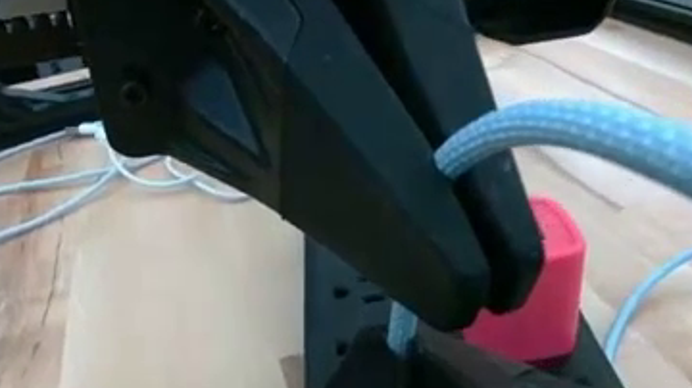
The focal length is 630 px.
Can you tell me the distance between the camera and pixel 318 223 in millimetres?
100

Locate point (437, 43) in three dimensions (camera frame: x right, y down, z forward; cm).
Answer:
(1.3, -2.1, 8.9)

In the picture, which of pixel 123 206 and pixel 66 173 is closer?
pixel 123 206

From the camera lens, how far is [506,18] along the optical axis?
16.4cm

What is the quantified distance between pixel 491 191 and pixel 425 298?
17 mm

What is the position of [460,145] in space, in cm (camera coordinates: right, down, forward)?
(1.5, -0.6, 8.1)

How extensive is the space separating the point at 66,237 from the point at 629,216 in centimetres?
34.0

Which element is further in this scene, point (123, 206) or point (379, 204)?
point (123, 206)

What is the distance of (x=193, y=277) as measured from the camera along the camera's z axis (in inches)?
13.52

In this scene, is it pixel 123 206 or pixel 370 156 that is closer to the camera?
pixel 370 156

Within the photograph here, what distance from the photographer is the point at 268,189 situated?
0.107 m

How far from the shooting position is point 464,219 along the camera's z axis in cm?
8.4

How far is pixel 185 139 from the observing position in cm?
12.5

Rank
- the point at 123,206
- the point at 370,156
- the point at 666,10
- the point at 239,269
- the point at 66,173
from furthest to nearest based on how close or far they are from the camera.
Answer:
the point at 666,10 > the point at 66,173 > the point at 123,206 > the point at 239,269 > the point at 370,156

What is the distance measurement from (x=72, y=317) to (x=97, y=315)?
0.046 feet

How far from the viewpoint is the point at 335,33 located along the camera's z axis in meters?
0.088

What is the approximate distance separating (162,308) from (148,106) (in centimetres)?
22.6

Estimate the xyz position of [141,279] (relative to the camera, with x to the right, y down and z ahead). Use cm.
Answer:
(-11.6, 4.9, 34.7)

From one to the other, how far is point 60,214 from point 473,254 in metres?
0.391

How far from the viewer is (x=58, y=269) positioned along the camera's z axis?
36.2cm

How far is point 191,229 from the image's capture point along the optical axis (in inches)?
15.00

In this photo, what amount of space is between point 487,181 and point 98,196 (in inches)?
15.34

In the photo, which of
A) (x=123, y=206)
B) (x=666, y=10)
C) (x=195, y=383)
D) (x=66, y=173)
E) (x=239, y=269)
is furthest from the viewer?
(x=666, y=10)
